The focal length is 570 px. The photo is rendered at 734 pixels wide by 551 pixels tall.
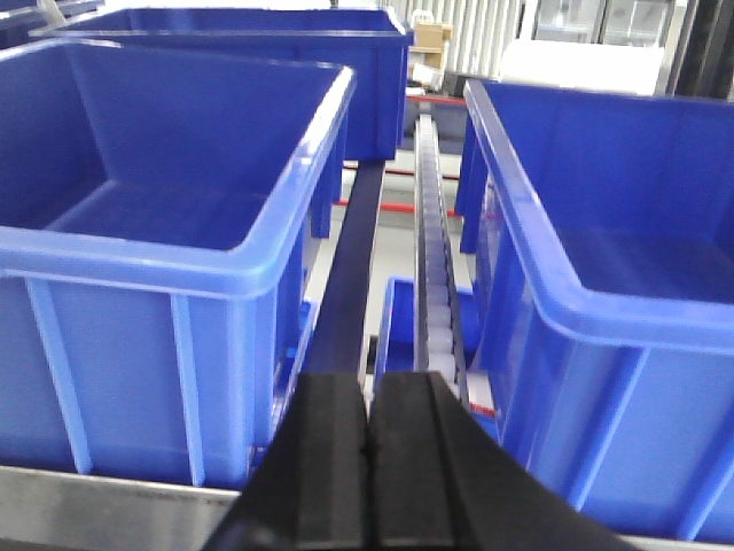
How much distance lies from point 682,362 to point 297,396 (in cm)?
22.7

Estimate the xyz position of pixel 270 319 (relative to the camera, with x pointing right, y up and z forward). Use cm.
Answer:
(-4.9, -3.2, 29.2)

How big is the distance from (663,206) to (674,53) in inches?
16.34

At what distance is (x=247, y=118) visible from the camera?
0.675 m

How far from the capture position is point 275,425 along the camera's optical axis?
0.358 m

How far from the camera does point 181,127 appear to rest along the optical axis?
687 mm

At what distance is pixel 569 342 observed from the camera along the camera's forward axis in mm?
270

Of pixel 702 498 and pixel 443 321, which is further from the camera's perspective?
pixel 443 321

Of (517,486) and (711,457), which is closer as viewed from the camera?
(517,486)

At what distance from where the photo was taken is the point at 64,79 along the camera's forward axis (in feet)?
2.132

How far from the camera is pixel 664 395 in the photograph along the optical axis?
0.276 metres

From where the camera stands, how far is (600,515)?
329 mm

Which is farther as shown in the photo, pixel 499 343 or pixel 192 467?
pixel 499 343

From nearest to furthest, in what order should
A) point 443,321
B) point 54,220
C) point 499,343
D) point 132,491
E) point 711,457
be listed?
point 711,457
point 132,491
point 499,343
point 443,321
point 54,220

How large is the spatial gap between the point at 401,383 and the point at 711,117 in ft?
2.240

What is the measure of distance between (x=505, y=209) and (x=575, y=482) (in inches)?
6.31

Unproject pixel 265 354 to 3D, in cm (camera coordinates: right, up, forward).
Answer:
(-5.4, -5.2, 30.4)

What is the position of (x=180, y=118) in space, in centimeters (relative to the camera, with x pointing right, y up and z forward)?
(-22.2, 16.6, 68.2)

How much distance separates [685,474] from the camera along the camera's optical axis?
30.6 cm

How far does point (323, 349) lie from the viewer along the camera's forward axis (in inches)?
17.69

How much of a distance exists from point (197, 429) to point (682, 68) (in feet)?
3.226

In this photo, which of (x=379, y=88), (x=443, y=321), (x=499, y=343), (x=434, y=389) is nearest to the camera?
(x=434, y=389)

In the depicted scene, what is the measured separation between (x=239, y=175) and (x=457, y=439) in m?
0.654
